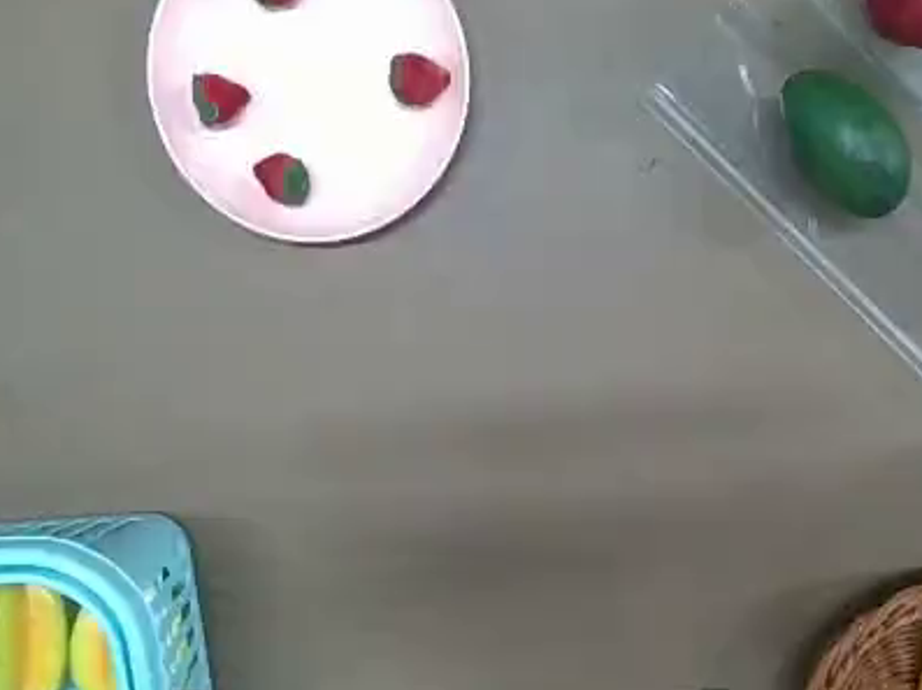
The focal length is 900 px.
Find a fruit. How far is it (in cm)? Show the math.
Position in the image: (848, 149)
Endpoints: (784, 83), (903, 201)
Apparent size = √((903 - 784)² + (201 - 83)²) = 168 px
Actual size ≈ 9.7 cm
Depth = focal length · actual size / apparent size = 900 · 9.7 / 168 = 52.0 cm
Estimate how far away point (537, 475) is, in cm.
62.8
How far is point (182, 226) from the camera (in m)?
0.59
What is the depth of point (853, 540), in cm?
64.5
